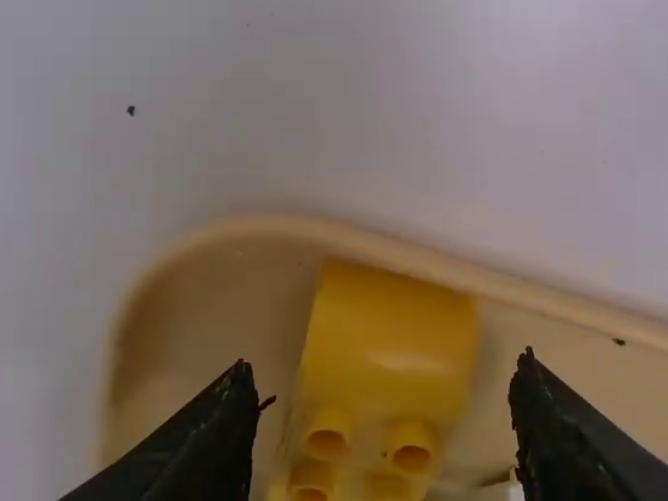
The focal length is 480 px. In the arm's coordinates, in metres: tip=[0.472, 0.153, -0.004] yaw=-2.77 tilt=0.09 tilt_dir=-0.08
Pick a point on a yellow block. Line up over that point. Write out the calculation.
Yellow block: pixel (391, 339)
Going straight down, the gripper lands at: (376, 388)
Error right in the image ≈ 0.002 m
Error up in the image ≈ 0.017 m
Image right, in the arm's axes = (cos(yaw), sin(yaw)) = (cos(-2.77), sin(-2.77)) = (-0.932, -0.363)
Image up, in the arm's axes = (-sin(yaw), cos(yaw)) = (0.363, -0.932)
Move = error right * image right + error up * image up = 0.002 * (-0.932, -0.363) + 0.017 * (0.363, -0.932) = (0.004, -0.017) m
Goal = tip + move = (0.472, 0.153) + (0.004, -0.017) = (0.476, 0.136) m
Distance to move = sqrt(0.004^2 + (-0.017)^2) = 0.017 m
Lined up before the move (within 0.02 m)? 0.017 < 0.02, so yes
